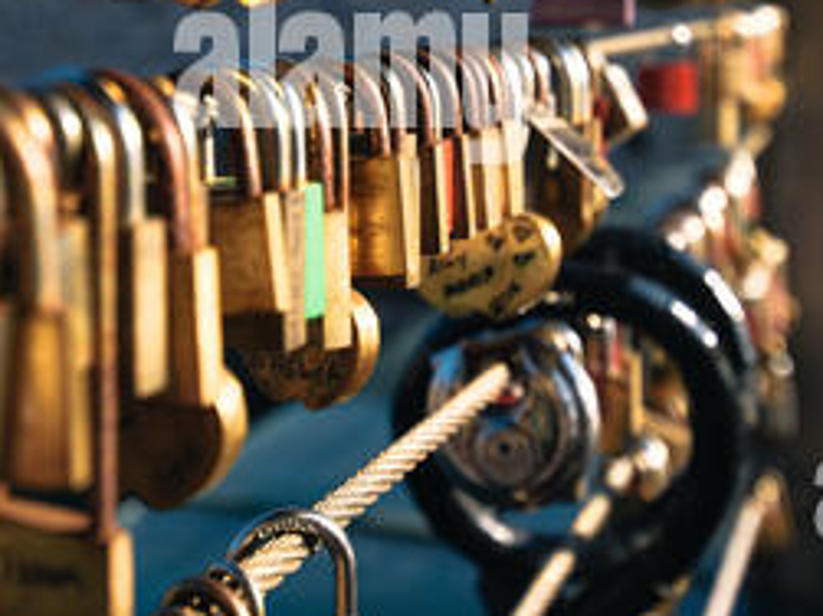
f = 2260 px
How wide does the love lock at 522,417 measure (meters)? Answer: 0.06m
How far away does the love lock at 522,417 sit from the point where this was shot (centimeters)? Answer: 86cm
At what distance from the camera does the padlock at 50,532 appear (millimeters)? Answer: 517mm
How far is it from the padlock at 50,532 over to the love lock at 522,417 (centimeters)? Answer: 37cm
